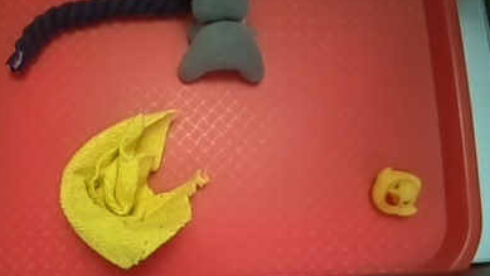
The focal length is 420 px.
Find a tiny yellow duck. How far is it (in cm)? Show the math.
Pixel: (396, 192)
Endpoints: (372, 186), (417, 198)
Size in the image = √((417 - 372)² + (198 - 186)²) = 47 px
Real size ≈ 3.3 cm
Distance = focal length · real size / size in the image = 420 · 3.3 / 47 = 29.5 cm
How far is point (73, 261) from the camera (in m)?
0.292
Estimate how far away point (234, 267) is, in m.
0.295
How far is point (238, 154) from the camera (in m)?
0.302
